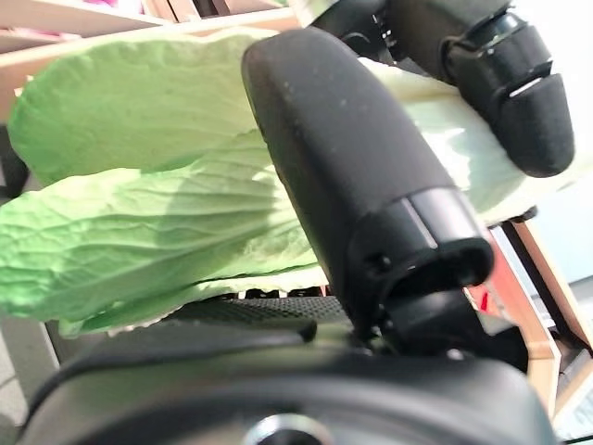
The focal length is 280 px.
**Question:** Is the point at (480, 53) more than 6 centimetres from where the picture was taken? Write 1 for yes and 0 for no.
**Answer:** 1

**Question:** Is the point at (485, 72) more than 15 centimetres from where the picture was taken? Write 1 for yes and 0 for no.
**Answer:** 0

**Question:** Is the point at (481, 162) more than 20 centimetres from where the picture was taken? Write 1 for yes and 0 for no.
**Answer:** 0

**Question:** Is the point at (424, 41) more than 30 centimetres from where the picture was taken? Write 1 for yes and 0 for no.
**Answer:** 0

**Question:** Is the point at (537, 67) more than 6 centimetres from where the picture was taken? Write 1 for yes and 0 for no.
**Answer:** 1

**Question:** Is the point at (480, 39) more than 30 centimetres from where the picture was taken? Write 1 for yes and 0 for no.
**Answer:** 0

